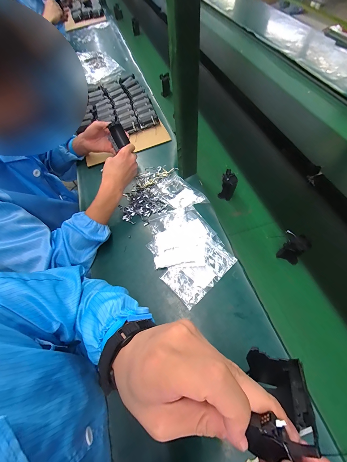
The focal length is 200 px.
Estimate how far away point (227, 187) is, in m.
0.530
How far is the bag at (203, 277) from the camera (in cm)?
46.3
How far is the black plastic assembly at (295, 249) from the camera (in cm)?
44.6
